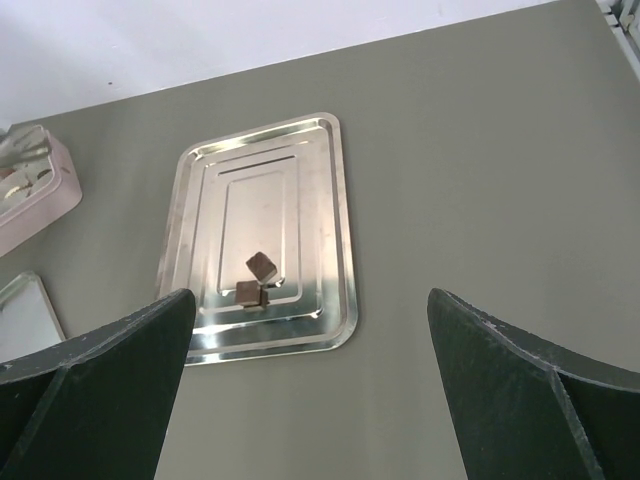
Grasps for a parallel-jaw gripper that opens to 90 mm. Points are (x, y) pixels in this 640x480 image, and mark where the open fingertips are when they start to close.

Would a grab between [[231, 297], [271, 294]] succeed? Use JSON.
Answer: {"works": true}

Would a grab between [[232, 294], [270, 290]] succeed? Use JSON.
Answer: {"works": true}

